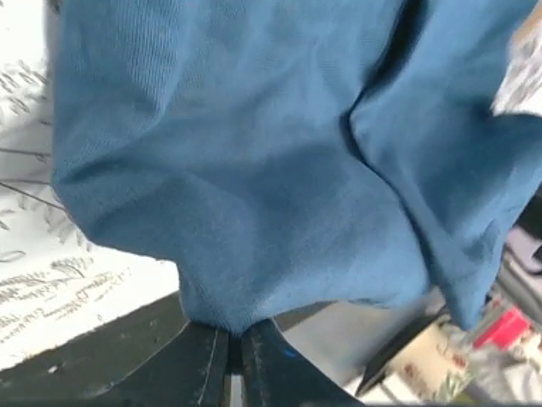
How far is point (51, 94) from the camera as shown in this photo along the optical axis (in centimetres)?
13.0

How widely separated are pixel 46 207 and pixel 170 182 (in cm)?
3.7

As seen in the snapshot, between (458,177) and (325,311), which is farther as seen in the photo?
(325,311)

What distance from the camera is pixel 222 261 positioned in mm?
136

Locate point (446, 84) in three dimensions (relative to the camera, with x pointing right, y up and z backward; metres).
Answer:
(0.078, 0.053, -0.256)

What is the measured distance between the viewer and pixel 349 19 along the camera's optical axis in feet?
0.613

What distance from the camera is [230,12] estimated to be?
14.5 centimetres

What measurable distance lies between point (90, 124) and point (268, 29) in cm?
6.0

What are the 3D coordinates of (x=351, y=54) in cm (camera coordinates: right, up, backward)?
(2.8, 5.2, -20.1)

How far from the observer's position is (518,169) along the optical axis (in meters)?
0.240

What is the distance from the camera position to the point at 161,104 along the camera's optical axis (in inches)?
5.49

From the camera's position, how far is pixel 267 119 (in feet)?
0.609

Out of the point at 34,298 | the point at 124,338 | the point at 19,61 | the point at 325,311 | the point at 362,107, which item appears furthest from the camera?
the point at 325,311

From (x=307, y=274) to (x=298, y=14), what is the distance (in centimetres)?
7.6

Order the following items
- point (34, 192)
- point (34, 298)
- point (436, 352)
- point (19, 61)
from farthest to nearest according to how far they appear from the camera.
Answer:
1. point (436, 352)
2. point (34, 298)
3. point (34, 192)
4. point (19, 61)

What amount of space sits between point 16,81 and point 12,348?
110mm

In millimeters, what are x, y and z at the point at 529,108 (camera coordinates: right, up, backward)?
(198, 72, -439)

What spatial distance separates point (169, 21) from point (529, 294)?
793 millimetres

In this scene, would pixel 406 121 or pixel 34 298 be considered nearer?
pixel 34 298

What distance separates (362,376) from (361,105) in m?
0.751

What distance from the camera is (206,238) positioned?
140 mm

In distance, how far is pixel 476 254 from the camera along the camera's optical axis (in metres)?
0.219

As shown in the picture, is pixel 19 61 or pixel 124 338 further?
pixel 124 338
